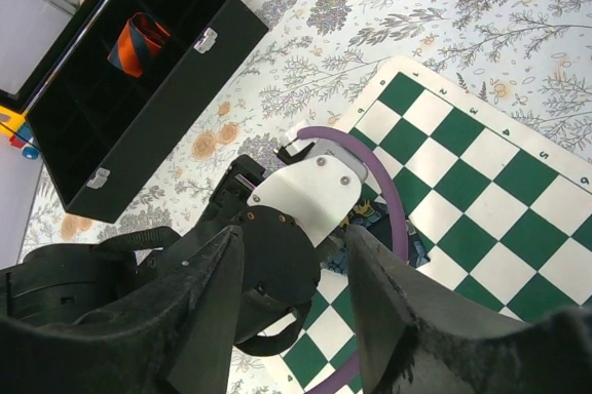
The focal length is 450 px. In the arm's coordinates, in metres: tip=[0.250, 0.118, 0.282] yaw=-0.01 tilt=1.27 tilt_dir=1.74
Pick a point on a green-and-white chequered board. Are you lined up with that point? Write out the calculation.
Green-and-white chequered board: at (547, 238)
Where the gripper would land if lowered straight down: (465, 298)
Offset right in the image ~ 0.069 m
Offset up in the image ~ 0.043 m
Image right, in the arm's axes = (cos(yaw), sin(yaw)) = (cos(-0.01), sin(-0.01)) = (1.000, -0.010)
Image up, in the arm's axes = (-sin(yaw), cos(yaw)) = (0.010, 1.000)
Move = offset right * image right + offset up * image up = 0.069 * (1.000, -0.010) + 0.043 * (0.010, 1.000) = (0.069, 0.042) m
New position = tip + move = (0.250, 0.118) + (0.069, 0.042) = (0.319, 0.160) m
Length of the move = sqrt(0.069**2 + 0.042**2) = 0.081 m
Lined up (within 0.02 m)? 0.081 >= 0.02, so no
